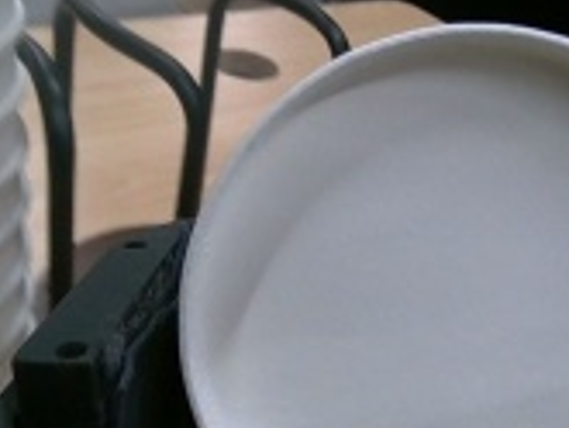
- camera-to-point at (398, 305) distance: 8.9 cm
- depth reading for the point at (563, 70): 8.3 cm
- 3D distance between the point at (560, 63) and the point at (425, 360): 3.8 cm
- depth of the point at (253, 322): 9.0 cm
- the point at (425, 360)/the point at (229, 136) farther from lens: the point at (229, 136)
- the point at (560, 63) depth from viewpoint: 8.3 cm
- measured depth of the point at (274, 243): 9.0 cm
- measured distance the point at (563, 70) to the point at (398, 305): 3.3 cm
